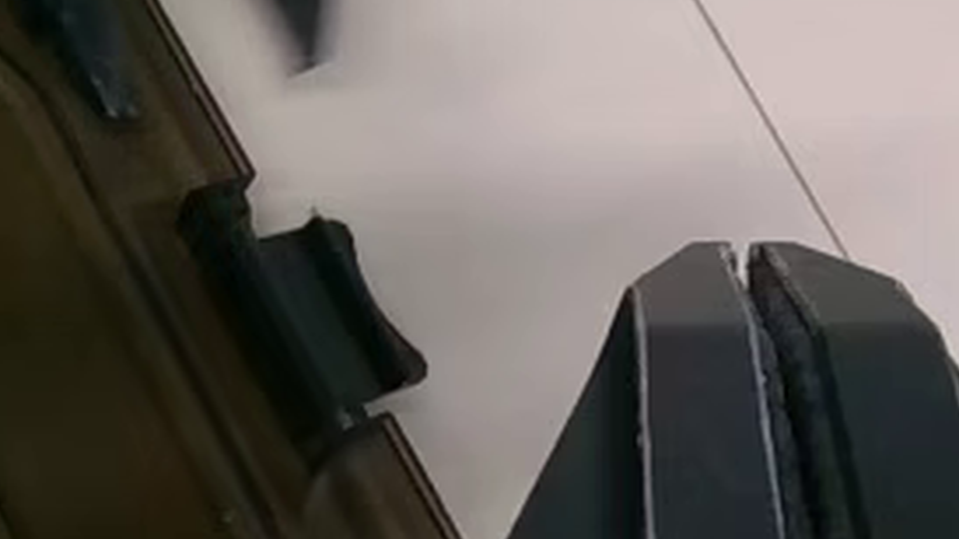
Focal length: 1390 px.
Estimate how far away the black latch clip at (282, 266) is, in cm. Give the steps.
Real span ~ 4.4 cm
Endpoints: (237, 188), (366, 413)
Span in the image = sqrt((366 - 237)**2 + (413 - 188)**2) = 259 px
Depth = focal length * real span / span in the image = 1390 * 4.4 / 259 = 23.6 cm
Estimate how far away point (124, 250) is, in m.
0.225
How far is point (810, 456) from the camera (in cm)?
7.2
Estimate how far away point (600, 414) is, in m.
0.076
